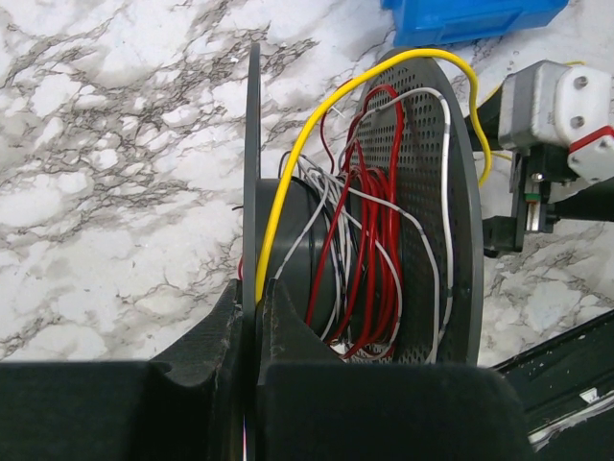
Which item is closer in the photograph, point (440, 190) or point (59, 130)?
point (440, 190)

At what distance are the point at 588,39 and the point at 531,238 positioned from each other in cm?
22.0

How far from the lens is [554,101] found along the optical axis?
0.218 m

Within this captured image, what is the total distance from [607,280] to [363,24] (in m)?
0.359

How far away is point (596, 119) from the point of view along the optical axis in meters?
0.217

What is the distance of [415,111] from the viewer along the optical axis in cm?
15.3

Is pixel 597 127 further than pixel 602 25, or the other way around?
pixel 602 25

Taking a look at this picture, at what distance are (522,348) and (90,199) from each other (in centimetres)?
46.2

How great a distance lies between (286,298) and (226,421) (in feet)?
0.207

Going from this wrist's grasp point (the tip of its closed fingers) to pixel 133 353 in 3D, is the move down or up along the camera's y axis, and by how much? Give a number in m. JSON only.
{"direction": "down", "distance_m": 0.104}

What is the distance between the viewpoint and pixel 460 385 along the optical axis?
0.110 ft

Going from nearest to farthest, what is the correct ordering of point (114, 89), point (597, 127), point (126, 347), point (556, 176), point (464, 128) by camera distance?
1. point (464, 128)
2. point (597, 127)
3. point (556, 176)
4. point (126, 347)
5. point (114, 89)

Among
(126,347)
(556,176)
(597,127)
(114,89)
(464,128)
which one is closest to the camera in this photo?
(464,128)

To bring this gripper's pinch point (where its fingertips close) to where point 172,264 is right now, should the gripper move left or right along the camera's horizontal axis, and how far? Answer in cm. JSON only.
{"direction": "left", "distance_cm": 12.1}

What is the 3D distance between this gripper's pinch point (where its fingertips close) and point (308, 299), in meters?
0.026

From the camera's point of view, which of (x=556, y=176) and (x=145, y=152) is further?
(x=145, y=152)

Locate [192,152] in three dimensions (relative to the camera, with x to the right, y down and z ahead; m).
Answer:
(-0.121, -0.082, 0.431)

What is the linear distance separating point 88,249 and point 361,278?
357mm

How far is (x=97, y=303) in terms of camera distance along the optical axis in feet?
1.347

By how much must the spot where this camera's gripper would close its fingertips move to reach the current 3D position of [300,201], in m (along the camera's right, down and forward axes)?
(0.015, -0.032, 0.021)

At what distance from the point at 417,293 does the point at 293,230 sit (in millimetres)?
52

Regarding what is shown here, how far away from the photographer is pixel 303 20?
450 millimetres

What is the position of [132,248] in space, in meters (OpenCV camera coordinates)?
(-0.180, 0.018, 0.418)

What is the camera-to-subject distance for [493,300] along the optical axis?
0.420 m

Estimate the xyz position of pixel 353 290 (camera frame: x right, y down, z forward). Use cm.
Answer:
(1.7, 2.3, 15.9)

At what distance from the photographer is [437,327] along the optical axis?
13.2 centimetres

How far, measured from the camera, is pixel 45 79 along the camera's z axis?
1.435 feet
